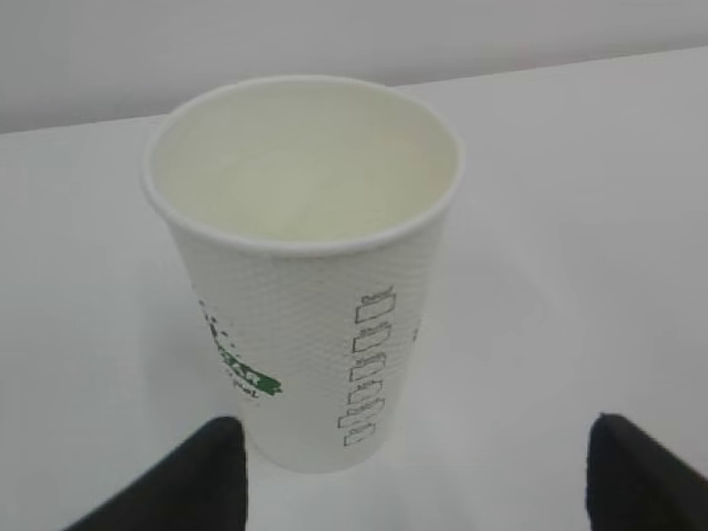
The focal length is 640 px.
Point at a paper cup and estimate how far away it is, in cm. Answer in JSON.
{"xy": [306, 263], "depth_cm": 14.7}
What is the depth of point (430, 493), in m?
0.233
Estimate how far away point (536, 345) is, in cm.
28.9
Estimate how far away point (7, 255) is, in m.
0.310
